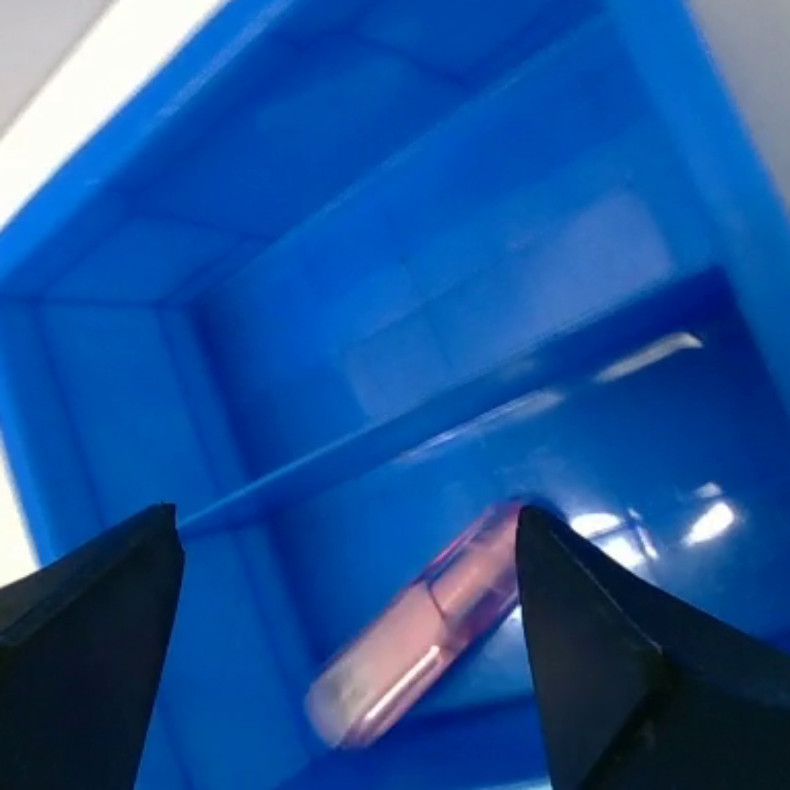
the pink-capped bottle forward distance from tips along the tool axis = 25 millimeters
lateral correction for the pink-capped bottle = Right 30 millimeters
